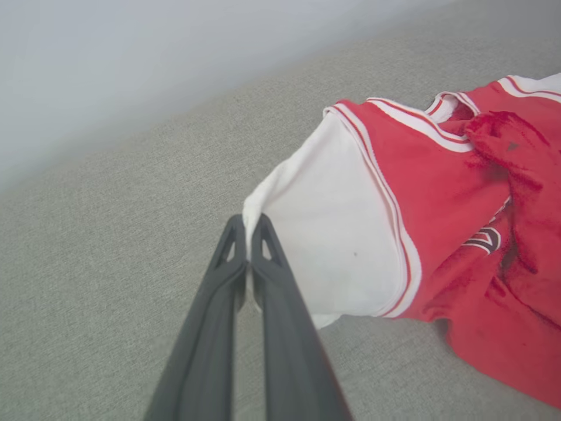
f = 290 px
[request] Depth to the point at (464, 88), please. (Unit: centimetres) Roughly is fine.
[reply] 34 cm.
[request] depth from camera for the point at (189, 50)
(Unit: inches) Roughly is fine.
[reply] 17 in.
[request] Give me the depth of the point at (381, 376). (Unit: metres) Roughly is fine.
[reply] 0.22 m.
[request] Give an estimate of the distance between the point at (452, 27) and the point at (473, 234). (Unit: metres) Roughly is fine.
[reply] 0.37 m.
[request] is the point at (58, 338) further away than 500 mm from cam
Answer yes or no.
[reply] No.
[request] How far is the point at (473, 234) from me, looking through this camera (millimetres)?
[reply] 216 mm.
